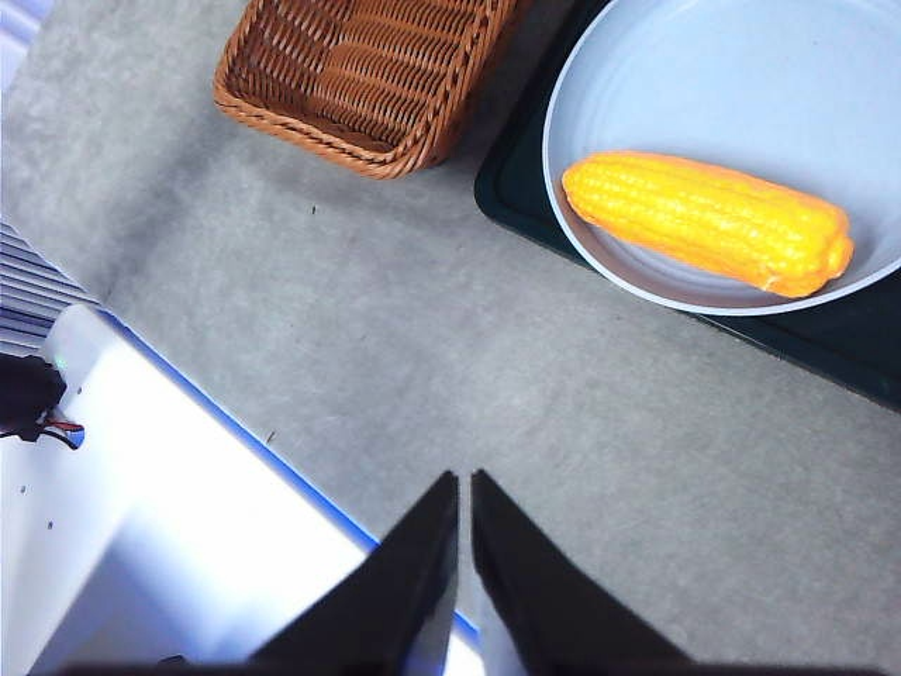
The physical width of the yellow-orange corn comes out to 1.8 in.
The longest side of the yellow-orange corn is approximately 5.3 in.
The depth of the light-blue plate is 13.4 in.
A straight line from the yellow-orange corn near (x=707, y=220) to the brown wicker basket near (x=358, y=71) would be 10.6 in long.
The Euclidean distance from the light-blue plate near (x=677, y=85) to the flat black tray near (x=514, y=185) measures 4.0 in.
